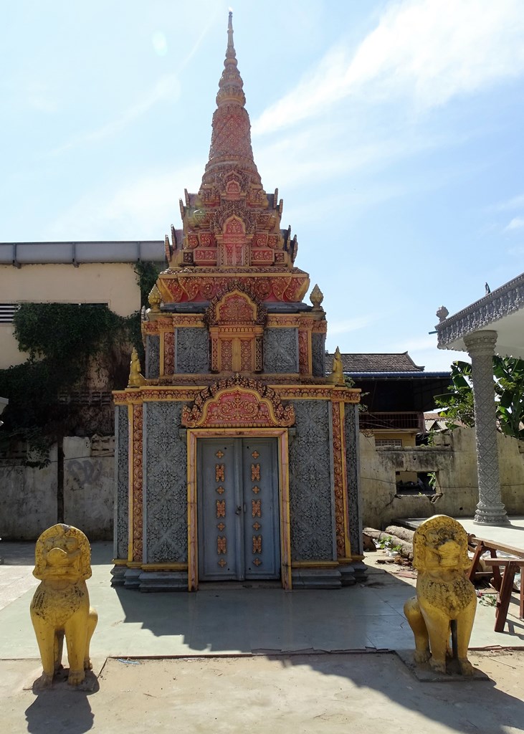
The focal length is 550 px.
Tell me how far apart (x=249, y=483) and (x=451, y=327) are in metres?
7.03

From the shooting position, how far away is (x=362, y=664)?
476 centimetres

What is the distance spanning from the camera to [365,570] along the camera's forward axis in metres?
7.96

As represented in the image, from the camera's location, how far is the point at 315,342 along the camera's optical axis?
8977 mm

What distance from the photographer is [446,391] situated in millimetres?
24688

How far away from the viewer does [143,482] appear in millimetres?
7777

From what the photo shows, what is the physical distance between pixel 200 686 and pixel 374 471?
10.00 metres

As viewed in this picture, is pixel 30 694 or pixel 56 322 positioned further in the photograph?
pixel 56 322

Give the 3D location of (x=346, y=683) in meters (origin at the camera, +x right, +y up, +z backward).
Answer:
(0.67, -2.51, -4.38)

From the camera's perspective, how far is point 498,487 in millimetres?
12148

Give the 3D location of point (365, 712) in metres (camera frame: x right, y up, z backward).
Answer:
(0.73, -2.41, -3.85)

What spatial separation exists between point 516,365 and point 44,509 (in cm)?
1423

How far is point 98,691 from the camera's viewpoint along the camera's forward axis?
4.23 meters

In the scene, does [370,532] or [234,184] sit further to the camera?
[370,532]

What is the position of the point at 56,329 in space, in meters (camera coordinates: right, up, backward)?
(-6.65, 1.22, -17.83)

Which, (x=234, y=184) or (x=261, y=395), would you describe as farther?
(x=234, y=184)

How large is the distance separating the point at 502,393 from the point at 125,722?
1619 centimetres

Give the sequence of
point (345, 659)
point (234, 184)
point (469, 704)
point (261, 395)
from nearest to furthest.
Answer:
1. point (469, 704)
2. point (345, 659)
3. point (261, 395)
4. point (234, 184)

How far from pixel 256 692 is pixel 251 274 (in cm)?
606

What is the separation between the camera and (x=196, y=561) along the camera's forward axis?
24.5 feet

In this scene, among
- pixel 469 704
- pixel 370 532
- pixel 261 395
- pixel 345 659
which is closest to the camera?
pixel 469 704

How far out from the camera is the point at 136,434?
794cm

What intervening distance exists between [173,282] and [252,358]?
184cm
